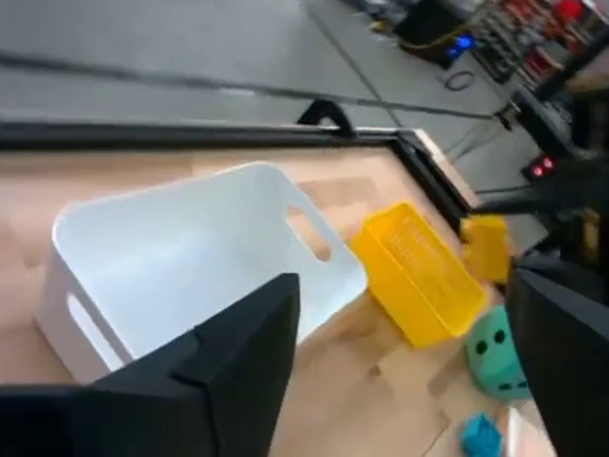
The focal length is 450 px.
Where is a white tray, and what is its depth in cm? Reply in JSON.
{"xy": [179, 269], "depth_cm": 35.6}
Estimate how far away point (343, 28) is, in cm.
409.2
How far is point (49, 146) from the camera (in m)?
0.354
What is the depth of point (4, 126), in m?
0.330
